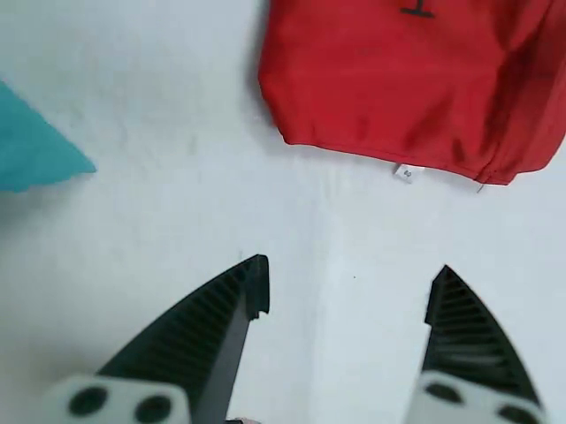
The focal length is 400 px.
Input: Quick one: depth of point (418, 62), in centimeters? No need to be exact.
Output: About 21 centimeters.
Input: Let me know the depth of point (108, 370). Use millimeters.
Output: About 81 millimeters.
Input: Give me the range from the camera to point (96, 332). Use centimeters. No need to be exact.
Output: About 26 centimeters.
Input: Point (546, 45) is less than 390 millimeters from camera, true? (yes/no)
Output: Yes.
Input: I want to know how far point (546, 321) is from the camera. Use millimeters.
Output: About 270 millimeters.
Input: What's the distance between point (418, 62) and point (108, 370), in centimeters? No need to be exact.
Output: About 20 centimeters.
